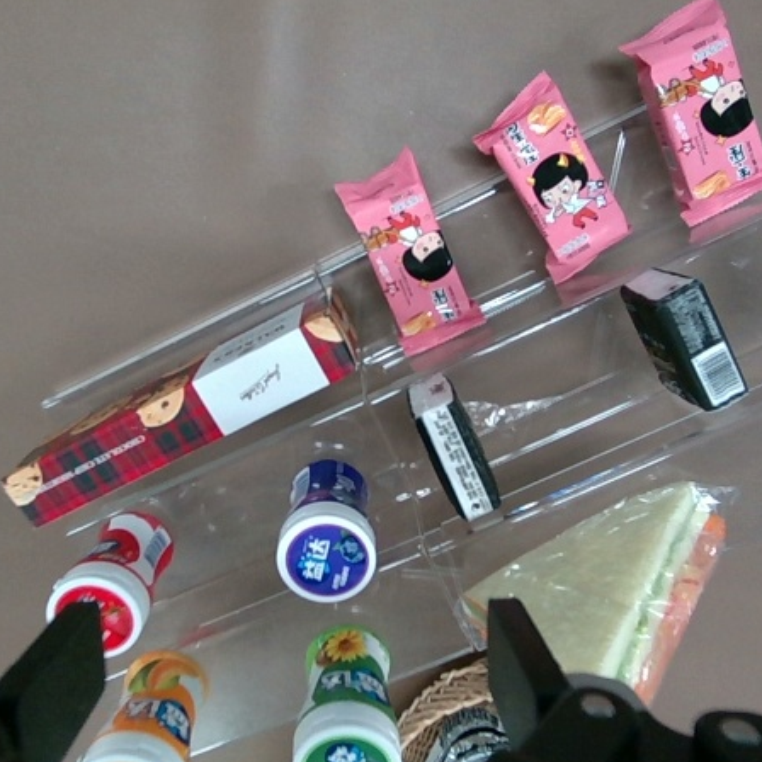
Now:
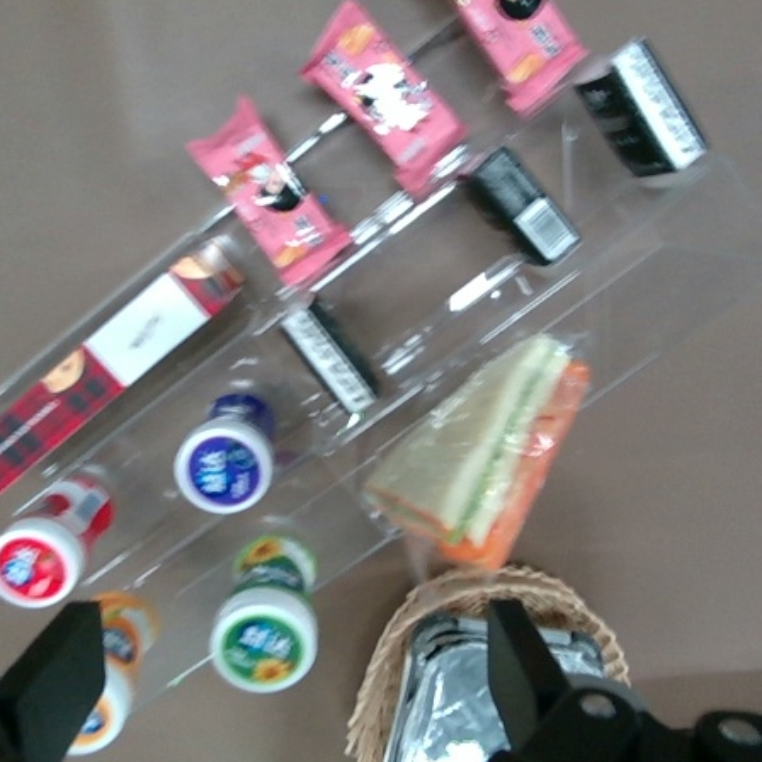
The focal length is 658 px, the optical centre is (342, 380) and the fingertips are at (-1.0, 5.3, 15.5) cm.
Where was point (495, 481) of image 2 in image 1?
[640, 650]
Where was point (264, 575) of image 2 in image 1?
[353, 683]
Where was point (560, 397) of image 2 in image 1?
[700, 556]
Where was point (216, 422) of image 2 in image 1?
[330, 507]
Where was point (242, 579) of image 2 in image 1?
[324, 678]
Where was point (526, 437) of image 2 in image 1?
[668, 602]
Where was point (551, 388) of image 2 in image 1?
[692, 546]
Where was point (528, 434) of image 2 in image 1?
[670, 599]
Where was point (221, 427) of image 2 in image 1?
[336, 515]
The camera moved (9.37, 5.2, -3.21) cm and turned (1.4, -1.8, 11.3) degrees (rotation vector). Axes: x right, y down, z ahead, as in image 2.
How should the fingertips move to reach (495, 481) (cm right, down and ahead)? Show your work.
In image 1: (640, 650)
Lens distortion: small
Corrected for the turn = (640, 650) rotated by (-1.4, 1.8, -11.3) degrees = (718, 606)
Disparity in x = 718 - 495 = 223 px
Pixels from centre = 718 - 342 = 376 px
Depth = (focal length * move right - pixels from centre * move ahead) / disparity = (658 * 9.37 - 376 * (-3.21)) / 223 = (6165.46 - (-1206.96)) / 223 = 7372.42 / 223 = 33.1 cm
Right of the camera = (x - centre x) * depth / focal length = (495 - 342) * 33.1 / 658 = 7.7 cm
Down from the camera = (y - centre y) * depth / focal length = (481 - 380) * 33.1 / 658 = 5.1 cm
Offset = (right, down, depth) - fingertips = (7.7, 5.1, 33.1) - (-1.0, 5.3, 15.5) = (8.7, -0.2, 17.6) cm
Between the fingers? no
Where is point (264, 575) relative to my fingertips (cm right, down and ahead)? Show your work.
In image 1: (353, 683)
Lens distortion: small
Corrected for the turn = (353, 683) rotated by (-1.4, 1.8, -11.3) degrees = (435, 693)
Disparity in x = 435 - 264 = 171 px
Pixels from centre = 435 - 342 = 93 px
Depth = (focal length * move right - pixels from centre * move ahead) / disparity = (658 * 9.37 - 93 * (-3.21)) / 171 = (6165.46 - (-298.53)) / 171 = 6463.99 / 171 = 37.8 cm
Right of the camera = (x - centre x) * depth / focal length = (264 - 342) * 37.8 / 658 = -4.5 cm
Down from the camera = (y - centre y) * depth / focal length = (575 - 380) * 37.8 / 658 = 11.2 cm
Offset = (right, down, depth) - fingertips = (-4.5, 11.2, 37.8) - (-1.0, 5.3, 15.5) = (-3.5, 5.9, 22.3) cm
Between the fingers? no
